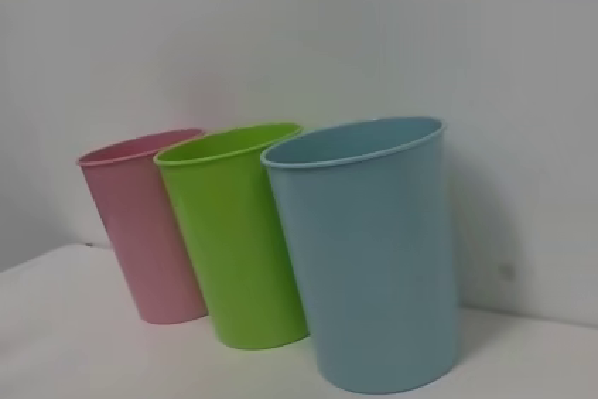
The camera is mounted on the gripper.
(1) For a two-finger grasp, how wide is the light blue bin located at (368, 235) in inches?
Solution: 5.6 in
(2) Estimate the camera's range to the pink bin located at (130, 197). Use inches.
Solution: 25.9 in
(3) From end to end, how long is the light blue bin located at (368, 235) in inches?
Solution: 10.5 in
